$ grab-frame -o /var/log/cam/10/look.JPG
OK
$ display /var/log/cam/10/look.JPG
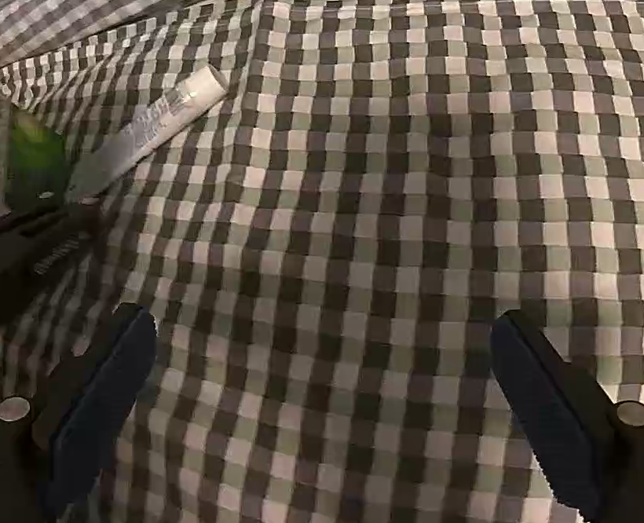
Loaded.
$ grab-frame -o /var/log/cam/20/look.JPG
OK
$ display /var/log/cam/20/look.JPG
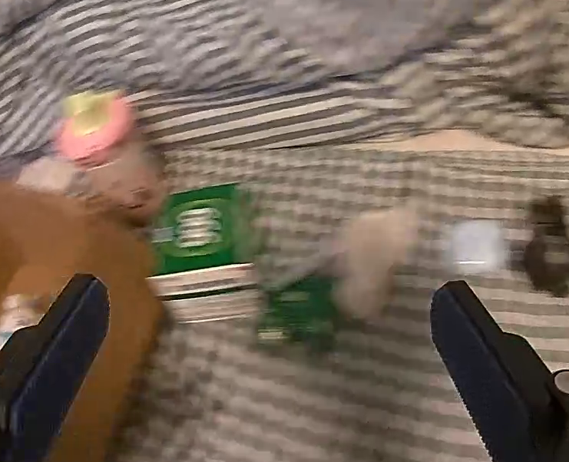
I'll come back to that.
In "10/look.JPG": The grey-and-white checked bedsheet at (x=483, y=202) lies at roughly 18.0 centimeters from the camera.
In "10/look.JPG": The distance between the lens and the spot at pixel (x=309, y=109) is 22.0 centimeters.
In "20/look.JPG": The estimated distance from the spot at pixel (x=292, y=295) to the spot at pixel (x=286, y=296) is 0.5 centimeters.
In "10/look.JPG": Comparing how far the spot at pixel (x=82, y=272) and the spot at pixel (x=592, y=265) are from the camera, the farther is the spot at pixel (x=82, y=272).
